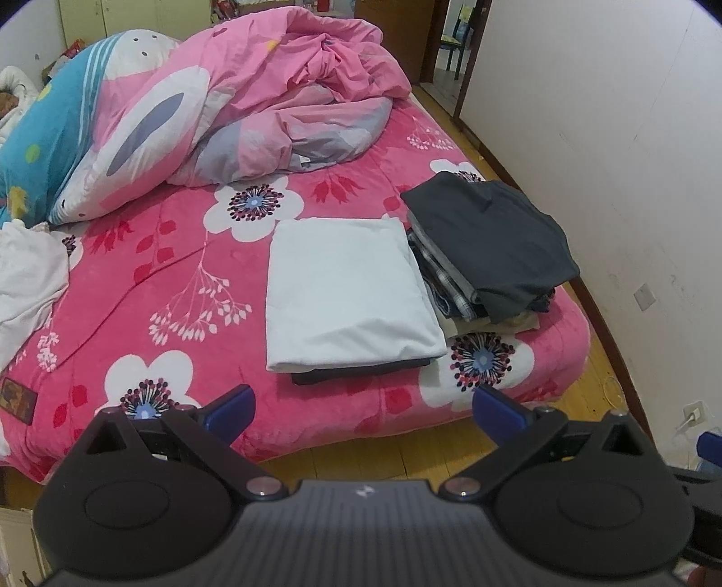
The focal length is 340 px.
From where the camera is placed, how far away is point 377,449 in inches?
36.38

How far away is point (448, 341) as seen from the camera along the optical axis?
0.574 m

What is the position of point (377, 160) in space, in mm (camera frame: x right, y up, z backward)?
(35, 402, -833)

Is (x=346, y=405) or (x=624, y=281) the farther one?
(x=624, y=281)

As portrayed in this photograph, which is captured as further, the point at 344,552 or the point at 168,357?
the point at 168,357

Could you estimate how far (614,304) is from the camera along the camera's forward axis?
3.658 ft

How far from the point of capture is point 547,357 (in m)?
0.589

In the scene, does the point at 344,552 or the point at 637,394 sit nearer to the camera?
the point at 344,552

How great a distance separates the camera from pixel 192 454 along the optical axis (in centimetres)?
7.2

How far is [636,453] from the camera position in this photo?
0.067m

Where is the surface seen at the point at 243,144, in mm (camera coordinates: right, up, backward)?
(-273, 382, -665)

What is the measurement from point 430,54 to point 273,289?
2555mm

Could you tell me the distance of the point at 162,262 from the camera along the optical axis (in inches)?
24.51

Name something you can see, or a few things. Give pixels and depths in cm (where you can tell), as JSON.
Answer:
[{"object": "folded white garment", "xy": [348, 289], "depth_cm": 49.6}, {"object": "unfolded white garment", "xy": [27, 280]}, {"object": "heaped pink duvet", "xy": [271, 100], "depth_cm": 72.8}, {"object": "bed", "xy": [181, 271], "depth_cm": 61.6}, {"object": "white wall", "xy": [609, 136], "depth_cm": 89.2}]

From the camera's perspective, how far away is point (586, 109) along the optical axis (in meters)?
0.946

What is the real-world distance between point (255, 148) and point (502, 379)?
71.0cm

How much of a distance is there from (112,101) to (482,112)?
5.993 ft

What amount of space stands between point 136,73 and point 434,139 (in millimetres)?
901
